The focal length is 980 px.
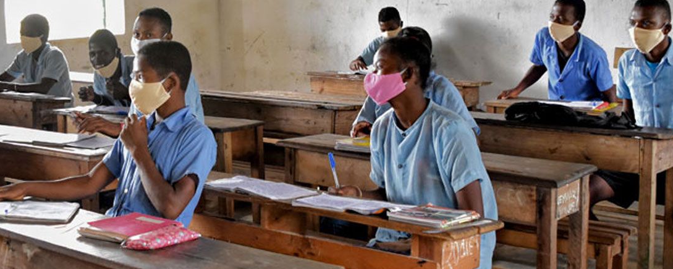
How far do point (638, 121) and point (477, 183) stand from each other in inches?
80.6

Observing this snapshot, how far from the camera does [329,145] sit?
13.7ft

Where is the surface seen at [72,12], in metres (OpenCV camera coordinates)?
(-2.27, -1.05, 8.28)

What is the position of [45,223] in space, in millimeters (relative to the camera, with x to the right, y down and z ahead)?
(-786, 241, 2609)

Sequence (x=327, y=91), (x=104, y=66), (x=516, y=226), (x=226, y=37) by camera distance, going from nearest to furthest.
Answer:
(x=516, y=226), (x=104, y=66), (x=327, y=91), (x=226, y=37)

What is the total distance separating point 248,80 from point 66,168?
5.51 meters

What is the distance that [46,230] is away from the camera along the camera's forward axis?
255 centimetres

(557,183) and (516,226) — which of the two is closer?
(557,183)

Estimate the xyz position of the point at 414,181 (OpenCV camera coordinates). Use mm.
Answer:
(248, 150, 3185)

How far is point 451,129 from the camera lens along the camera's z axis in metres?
3.06

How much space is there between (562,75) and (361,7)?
3286 mm

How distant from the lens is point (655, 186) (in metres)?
4.20

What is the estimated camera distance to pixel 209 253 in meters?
2.34

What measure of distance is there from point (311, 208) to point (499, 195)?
0.96 metres

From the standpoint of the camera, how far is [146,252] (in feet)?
7.63

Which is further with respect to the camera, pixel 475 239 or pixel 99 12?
pixel 99 12

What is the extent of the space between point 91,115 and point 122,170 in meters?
0.52

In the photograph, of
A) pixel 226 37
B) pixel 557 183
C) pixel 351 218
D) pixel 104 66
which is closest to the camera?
pixel 351 218

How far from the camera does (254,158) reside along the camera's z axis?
17.1 feet

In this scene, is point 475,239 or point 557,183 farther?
point 557,183

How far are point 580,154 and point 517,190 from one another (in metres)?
0.91

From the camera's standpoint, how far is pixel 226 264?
2244 millimetres

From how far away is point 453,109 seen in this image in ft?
13.3
